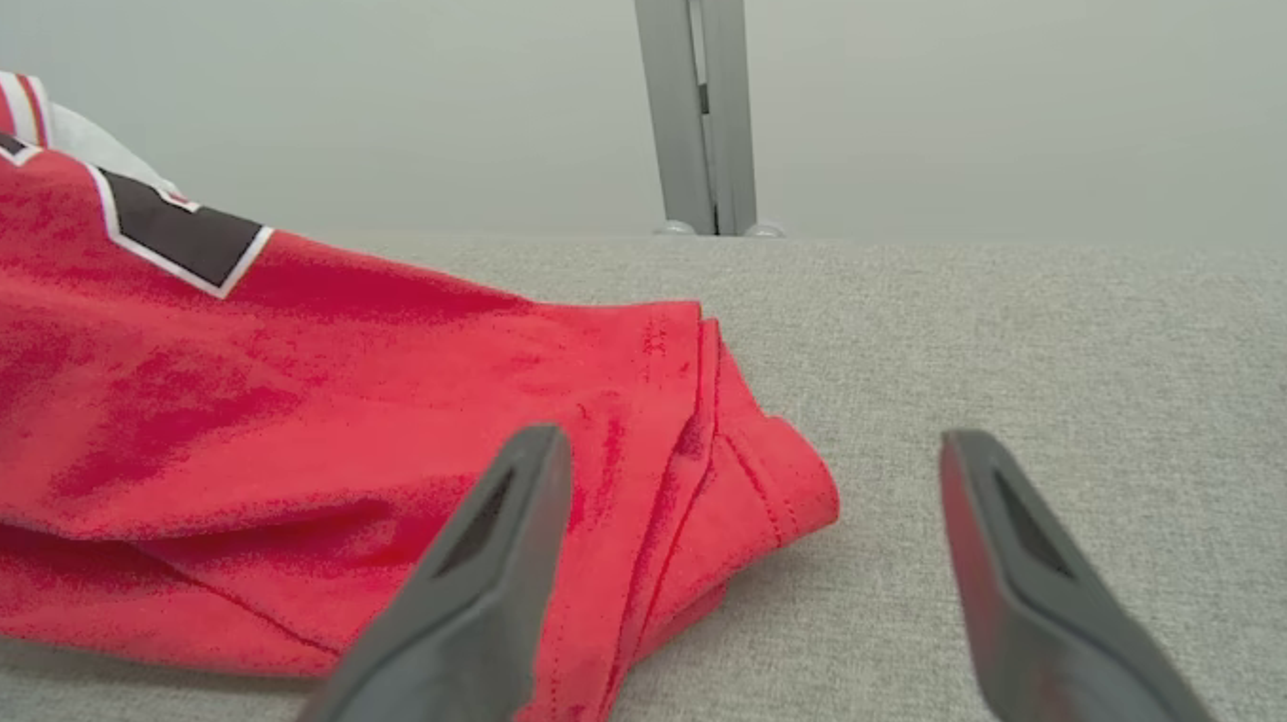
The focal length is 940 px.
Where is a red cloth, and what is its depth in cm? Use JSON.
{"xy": [127, 415], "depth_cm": 23.3}
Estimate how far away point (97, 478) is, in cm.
22.6
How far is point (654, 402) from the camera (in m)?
0.265
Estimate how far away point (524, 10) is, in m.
0.685
